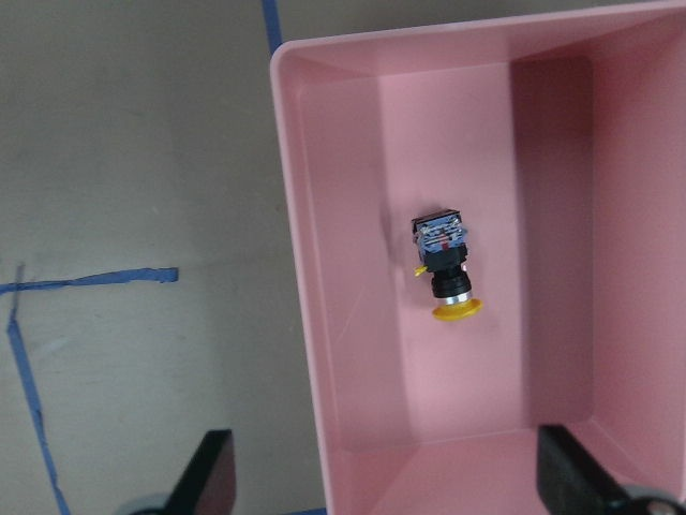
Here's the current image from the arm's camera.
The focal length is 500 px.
The distance from the camera to the point at 653,221 is 324 mm.
The distance from the camera to the point at 179,351 comes out to 394 mm.
A string stretched from the point at 467,490 to the point at 179,351 would measure 244 mm.
